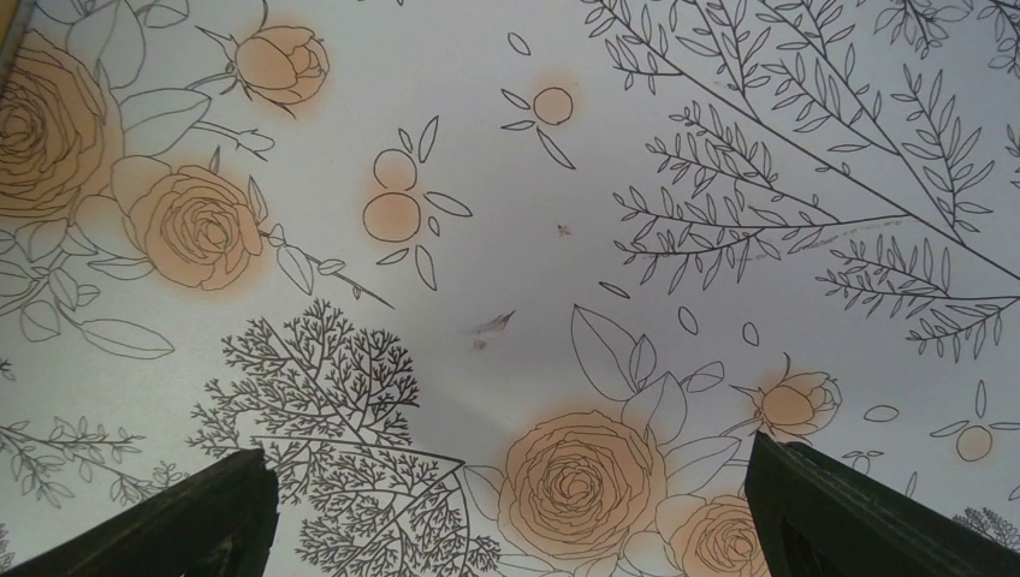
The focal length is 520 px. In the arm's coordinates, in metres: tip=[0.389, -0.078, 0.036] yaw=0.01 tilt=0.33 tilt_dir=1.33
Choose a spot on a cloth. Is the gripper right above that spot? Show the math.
Cloth: pixel (505, 180)
Going straight down, the gripper lands at: (514, 423)
Gap right in the image ≈ -0.001 m
Gap up in the image ≈ 0.056 m
Image right, in the arm's axes = (cos(yaw), sin(yaw)) = (cos(0.01), sin(0.01)) = (1.000, 0.010)
Image up, in the arm's axes = (-sin(yaw), cos(yaw)) = (-0.010, 1.000)
Move = gap right · image right + gap up · image up = -0.001 · (1.000, 0.010) + 0.056 · (-0.010, 1.000) = (-0.002, 0.056) m
Goal = tip + move = (0.389, -0.078) + (-0.002, 0.056) = (0.387, -0.022) m
Distance to move = √((-0.002)² + 0.056²) = 0.056 m
Lined up (within 0.02 m)? 0.056 ≥ 0.02, so no
